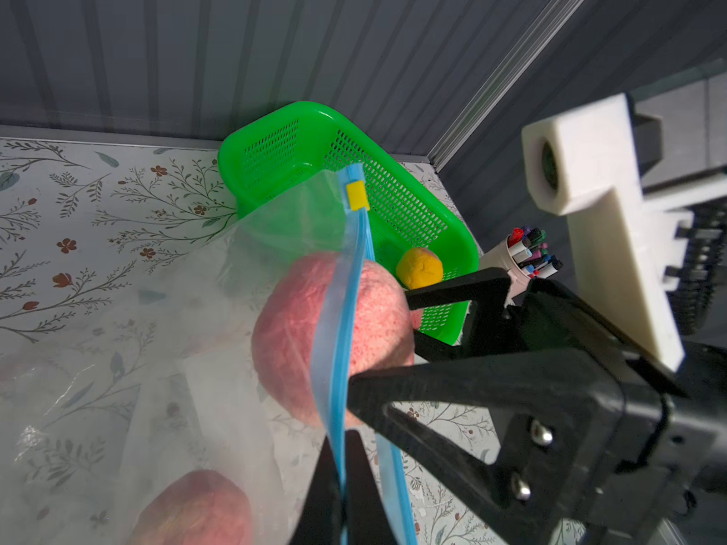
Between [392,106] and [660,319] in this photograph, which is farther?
[392,106]

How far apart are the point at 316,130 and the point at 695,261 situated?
49.1 centimetres

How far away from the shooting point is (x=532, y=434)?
0.09 m

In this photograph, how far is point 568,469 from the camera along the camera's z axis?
3.34 inches

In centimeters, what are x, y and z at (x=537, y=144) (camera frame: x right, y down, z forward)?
(6.0, -4.1, 10.9)

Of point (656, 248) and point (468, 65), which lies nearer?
point (656, 248)

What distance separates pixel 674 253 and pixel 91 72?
20.50 inches

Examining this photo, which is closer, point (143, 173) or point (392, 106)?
point (143, 173)

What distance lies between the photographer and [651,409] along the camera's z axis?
85 mm

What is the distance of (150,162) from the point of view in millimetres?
407

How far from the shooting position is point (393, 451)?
0.370 ft

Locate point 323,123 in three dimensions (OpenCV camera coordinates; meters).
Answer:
(-0.067, -0.228, 0.497)

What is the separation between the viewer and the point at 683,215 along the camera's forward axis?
95mm

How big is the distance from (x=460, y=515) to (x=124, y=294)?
469 mm

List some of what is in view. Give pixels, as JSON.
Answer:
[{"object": "zip-top bag", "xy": [99, 378]}, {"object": "yellow slider", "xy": [357, 195]}]

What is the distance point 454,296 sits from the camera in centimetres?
16.6

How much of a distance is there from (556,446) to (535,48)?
0.76 m

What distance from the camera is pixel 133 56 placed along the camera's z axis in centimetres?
34.4
